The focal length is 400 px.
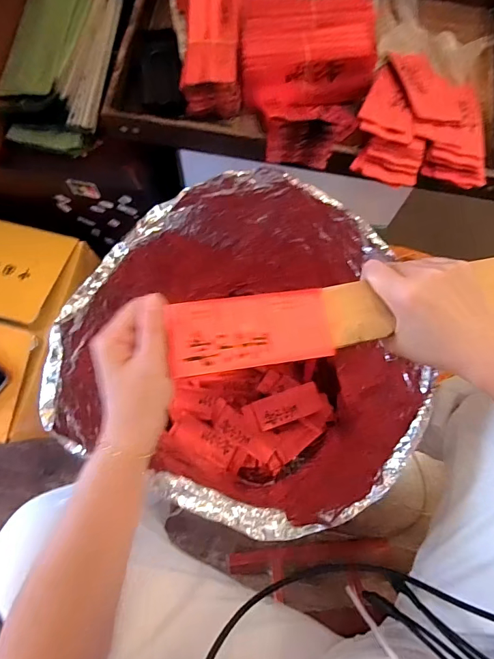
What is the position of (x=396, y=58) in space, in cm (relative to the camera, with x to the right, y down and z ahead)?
(18.2, -32.9, 48.0)

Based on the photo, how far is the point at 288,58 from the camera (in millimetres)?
431

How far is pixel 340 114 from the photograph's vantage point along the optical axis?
476mm

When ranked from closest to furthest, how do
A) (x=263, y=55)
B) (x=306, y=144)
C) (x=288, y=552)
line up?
1. (x=306, y=144)
2. (x=263, y=55)
3. (x=288, y=552)

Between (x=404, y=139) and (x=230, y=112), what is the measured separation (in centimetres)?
19.7

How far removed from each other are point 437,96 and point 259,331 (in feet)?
1.220

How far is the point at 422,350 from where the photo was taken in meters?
0.311

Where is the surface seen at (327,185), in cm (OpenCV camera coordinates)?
(12.1, -21.8, 59.7)

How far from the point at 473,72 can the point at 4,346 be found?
27.65 inches

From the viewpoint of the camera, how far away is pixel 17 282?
559 millimetres

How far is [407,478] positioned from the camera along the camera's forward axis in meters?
0.821

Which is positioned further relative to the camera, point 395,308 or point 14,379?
point 14,379

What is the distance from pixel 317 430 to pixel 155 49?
2.080ft

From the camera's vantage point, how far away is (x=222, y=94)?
444 mm

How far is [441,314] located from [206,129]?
0.318m

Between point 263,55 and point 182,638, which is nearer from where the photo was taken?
point 182,638

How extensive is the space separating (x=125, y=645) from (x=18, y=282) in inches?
18.08

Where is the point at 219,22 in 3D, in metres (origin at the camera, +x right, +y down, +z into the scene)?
(-0.032, -0.358, 0.461)

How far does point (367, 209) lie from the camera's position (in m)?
0.596

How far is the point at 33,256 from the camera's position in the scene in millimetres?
579

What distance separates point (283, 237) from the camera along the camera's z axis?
20.87 inches

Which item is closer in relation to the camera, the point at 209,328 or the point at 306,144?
the point at 209,328

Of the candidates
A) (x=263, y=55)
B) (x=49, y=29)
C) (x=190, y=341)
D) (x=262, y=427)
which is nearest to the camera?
(x=190, y=341)
